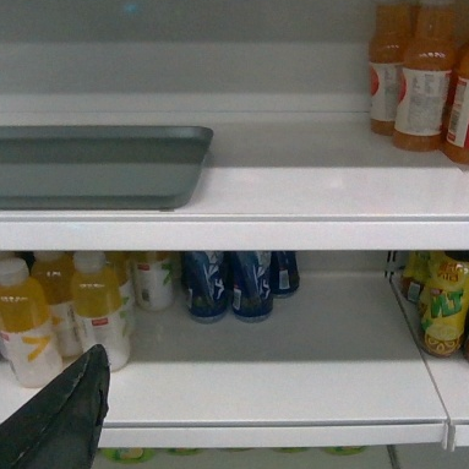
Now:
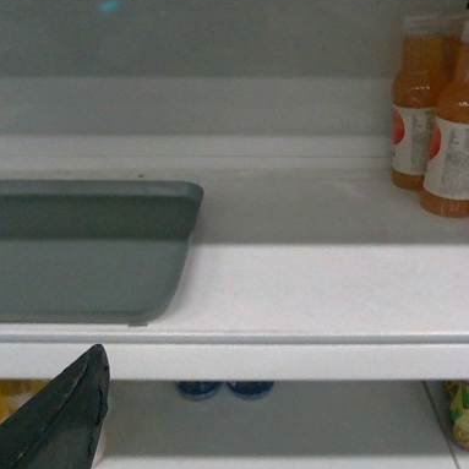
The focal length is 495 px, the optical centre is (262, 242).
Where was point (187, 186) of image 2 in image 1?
[200, 129]
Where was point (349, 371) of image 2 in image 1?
[327, 243]
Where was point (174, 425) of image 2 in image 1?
[187, 340]
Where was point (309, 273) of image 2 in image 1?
[298, 183]
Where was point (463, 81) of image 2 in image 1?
[422, 36]
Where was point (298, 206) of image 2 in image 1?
[291, 145]
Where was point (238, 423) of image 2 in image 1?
[241, 338]
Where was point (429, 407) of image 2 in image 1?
[404, 323]
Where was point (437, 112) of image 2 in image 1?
[404, 64]
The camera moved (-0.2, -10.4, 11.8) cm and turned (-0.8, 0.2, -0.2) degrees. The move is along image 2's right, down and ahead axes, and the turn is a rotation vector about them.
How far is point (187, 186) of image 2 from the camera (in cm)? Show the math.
Same point in image 1: (200, 129)
Lens distortion: small
Corrected for the turn = (200, 129) rotated by (0.8, -0.2, 0.2) degrees = (198, 121)
Shift in y = 121 − 186 = -65 px
Pixels from centre = 121 − 242 = -121 px
Depth = (focal length × move down − pixels from centre × move ahead) / shift = (495 × (-10.4) − (-121) × 11.8) / (-65) = (-5148 − (-1427.8)) / (-65) = -3720.2 / (-65) = 57.2 cm
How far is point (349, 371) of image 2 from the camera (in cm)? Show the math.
Same point in image 1: (327, 243)
Lens distortion: small
Corrected for the turn = (327, 243) rotated by (0.8, -0.2, 0.2) degrees = (325, 236)
Shift in y = 236 − 371 = -135 px
Pixels from centre = 236 − 242 = -6 px
Depth = (focal length × move down − pixels from centre × move ahead) / shift = (495 × (-10.4) − (-6) × 11.8) / (-135) = (-5148 − (-70.8)) / (-135) = -5077.2 / (-135) = 37.6 cm
